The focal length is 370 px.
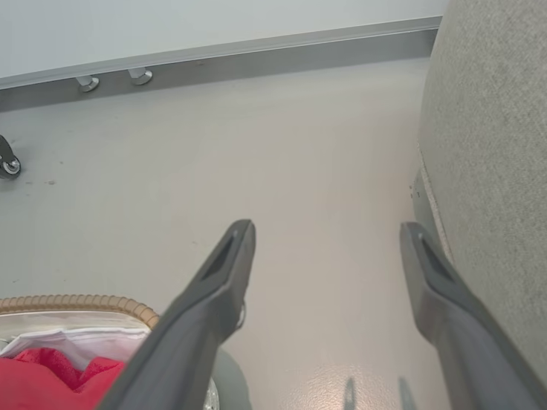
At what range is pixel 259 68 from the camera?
2.064 ft

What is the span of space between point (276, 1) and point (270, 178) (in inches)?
9.67

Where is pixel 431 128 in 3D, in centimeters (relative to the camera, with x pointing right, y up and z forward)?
(12.8, 6.2, 28.2)

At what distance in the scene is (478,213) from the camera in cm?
20.3

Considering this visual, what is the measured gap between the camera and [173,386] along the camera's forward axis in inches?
2.54

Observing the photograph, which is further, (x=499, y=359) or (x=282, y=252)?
(x=282, y=252)

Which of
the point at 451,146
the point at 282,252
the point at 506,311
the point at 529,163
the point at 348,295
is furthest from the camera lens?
the point at 282,252

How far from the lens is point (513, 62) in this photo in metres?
0.16

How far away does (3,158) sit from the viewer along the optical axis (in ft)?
1.89

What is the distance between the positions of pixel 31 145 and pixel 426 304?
72.1 cm

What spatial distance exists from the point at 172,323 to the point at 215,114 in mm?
546

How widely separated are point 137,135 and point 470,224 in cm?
52.7

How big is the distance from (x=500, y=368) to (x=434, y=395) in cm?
32.5

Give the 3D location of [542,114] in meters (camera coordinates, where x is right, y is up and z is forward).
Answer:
(0.115, 0.039, 0.142)

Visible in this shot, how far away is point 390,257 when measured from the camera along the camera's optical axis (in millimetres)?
405

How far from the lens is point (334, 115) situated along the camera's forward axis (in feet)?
1.76

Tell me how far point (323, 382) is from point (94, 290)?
29.8 centimetres

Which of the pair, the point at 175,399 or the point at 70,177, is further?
the point at 70,177

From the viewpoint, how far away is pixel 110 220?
520 mm

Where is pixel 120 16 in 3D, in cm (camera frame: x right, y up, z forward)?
(-21.3, 26.5, 52.7)

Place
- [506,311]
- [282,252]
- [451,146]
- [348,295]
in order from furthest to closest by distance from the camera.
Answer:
1. [282,252]
2. [348,295]
3. [451,146]
4. [506,311]

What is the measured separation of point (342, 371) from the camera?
1.165 feet
